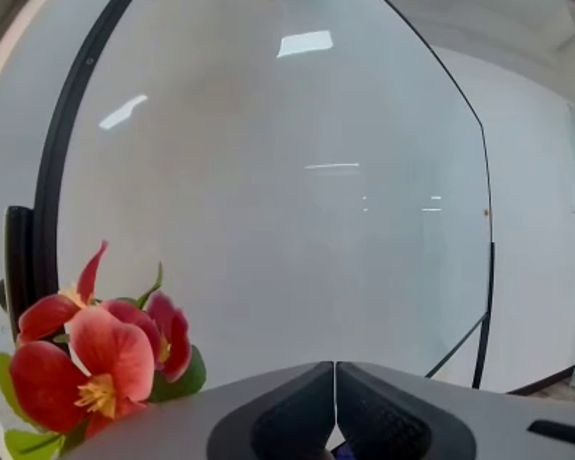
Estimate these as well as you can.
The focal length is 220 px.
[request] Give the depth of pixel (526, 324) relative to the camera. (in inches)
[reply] 31.1 in from the camera.
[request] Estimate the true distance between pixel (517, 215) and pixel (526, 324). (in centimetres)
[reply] I get 73.6 cm.
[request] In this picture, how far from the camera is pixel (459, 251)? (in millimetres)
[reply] About 477 mm.
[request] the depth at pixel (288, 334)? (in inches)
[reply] The depth is 8.3 in.
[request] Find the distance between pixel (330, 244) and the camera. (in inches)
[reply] Roughly 9.9 in.
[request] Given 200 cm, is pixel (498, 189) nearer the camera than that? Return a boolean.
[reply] True
